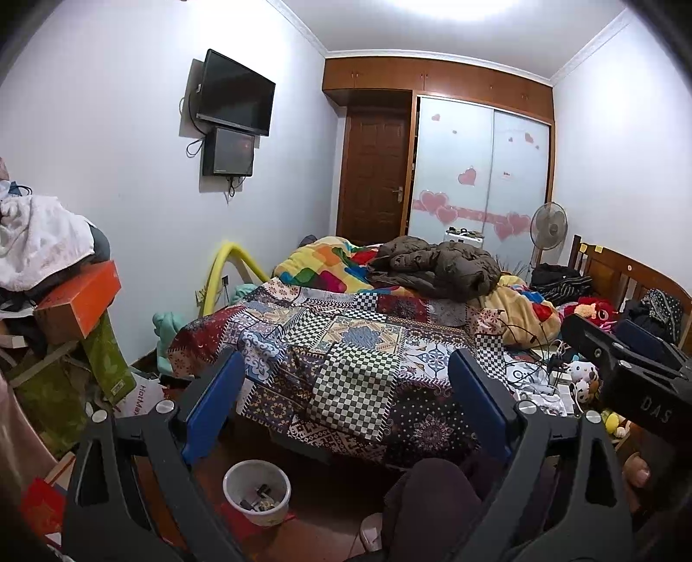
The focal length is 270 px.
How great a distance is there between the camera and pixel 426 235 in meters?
2.559

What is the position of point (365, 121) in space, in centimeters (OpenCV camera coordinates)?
(23.9, -198.8, 293.6)

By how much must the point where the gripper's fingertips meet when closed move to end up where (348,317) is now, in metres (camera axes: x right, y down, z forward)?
(0.007, 0.102, 0.791)

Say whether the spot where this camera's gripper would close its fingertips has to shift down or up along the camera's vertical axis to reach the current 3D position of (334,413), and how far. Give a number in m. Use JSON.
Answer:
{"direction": "down", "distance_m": 0.293}

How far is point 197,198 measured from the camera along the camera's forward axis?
1277 millimetres

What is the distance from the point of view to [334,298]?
3.672 ft

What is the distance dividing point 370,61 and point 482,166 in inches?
63.93

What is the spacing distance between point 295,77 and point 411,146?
1305mm

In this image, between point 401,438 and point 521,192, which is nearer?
point 401,438

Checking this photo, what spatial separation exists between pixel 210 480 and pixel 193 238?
1.221 metres

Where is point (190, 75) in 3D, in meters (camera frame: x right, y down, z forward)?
(-0.823, -1.074, 0.907)

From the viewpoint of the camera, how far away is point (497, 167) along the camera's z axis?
2.171 m

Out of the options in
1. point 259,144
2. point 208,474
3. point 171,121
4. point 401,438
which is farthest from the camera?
point 259,144

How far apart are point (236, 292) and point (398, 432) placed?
0.937 meters

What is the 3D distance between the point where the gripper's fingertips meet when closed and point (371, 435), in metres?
0.553

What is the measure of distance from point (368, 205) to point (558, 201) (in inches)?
88.84

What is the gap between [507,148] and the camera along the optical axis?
6.817ft

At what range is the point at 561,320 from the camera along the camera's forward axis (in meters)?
0.882

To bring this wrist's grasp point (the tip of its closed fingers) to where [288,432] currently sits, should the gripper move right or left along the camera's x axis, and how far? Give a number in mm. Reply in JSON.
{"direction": "left", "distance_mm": 150}

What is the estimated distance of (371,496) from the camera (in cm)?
66.4

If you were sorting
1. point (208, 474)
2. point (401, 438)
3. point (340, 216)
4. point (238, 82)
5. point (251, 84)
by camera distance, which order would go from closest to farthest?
1. point (401, 438)
2. point (208, 474)
3. point (238, 82)
4. point (251, 84)
5. point (340, 216)

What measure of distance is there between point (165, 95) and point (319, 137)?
6.538ft

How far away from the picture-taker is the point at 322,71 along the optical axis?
7.392ft

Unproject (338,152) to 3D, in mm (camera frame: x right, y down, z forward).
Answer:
(-106, -1606, 3131)

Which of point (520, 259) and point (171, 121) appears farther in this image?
point (520, 259)

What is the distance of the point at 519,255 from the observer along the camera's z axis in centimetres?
234.2
